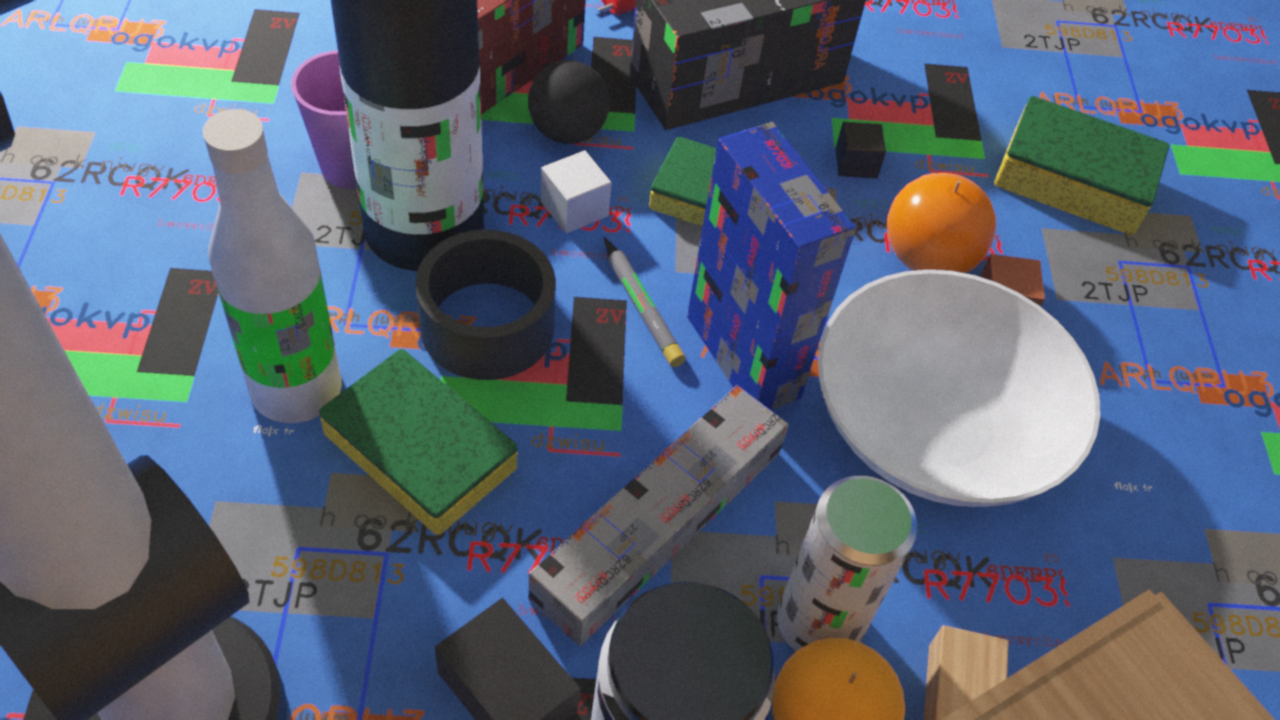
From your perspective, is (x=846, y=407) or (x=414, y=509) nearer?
(x=414, y=509)

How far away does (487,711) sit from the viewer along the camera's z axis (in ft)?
2.23

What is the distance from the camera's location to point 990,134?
103.7cm

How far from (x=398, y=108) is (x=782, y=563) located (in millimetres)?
370

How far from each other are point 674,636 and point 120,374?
0.43 m

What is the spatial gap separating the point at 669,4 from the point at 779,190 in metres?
0.28

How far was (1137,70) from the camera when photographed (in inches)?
43.33

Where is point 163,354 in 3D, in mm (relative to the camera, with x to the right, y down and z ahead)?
(-319, -4, 844)

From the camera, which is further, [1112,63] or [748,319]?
[1112,63]

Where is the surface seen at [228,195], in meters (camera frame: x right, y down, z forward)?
(-0.219, -0.088, 0.672)

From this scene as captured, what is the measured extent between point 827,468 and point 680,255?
202 millimetres

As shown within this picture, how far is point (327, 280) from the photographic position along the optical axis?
2.928 ft

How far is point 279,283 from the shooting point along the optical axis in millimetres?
712

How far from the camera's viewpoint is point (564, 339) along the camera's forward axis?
878 millimetres

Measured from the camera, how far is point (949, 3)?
3.725ft

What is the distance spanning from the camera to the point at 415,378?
816mm

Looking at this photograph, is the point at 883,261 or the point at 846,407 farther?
the point at 883,261
